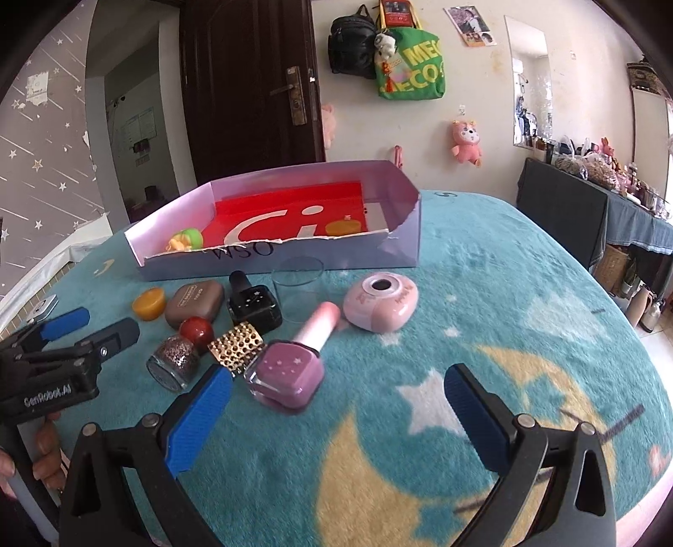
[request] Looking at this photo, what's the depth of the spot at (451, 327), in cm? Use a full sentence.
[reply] The spot at (451, 327) lies at roughly 16.3 cm from the camera.
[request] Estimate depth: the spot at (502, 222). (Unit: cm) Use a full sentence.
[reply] The range from the camera to the spot at (502, 222) is 31.0 cm.
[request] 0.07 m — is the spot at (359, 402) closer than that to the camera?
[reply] no
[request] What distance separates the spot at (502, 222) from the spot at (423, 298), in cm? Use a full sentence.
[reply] As the crow flies, the spot at (502, 222) to the spot at (423, 298) is 23.7 cm.
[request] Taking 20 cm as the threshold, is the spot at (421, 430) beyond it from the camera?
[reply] no
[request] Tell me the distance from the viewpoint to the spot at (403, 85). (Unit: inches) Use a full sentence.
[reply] The camera is separated from the spot at (403, 85) by 32.6 in.
